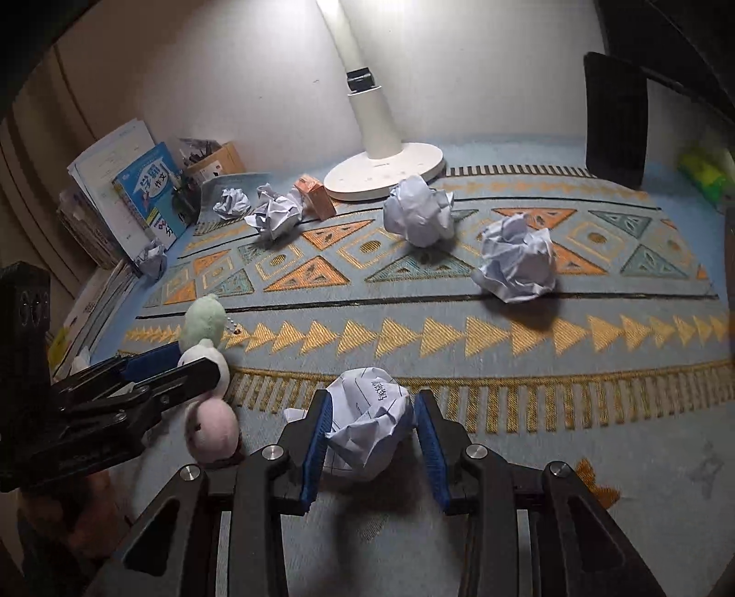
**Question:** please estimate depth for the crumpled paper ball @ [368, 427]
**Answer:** roughly 9.2 centimetres

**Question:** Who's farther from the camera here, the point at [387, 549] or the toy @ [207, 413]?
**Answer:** the toy @ [207, 413]

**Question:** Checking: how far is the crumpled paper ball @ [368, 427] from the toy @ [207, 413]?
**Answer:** roughly 10.2 centimetres

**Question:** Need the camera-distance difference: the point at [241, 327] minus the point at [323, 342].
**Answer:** roughly 3.7 centimetres

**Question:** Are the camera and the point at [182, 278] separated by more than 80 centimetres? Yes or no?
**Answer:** no

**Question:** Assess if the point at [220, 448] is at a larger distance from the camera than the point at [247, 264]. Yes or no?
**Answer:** no

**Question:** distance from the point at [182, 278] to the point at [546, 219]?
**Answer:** roughly 43.9 centimetres

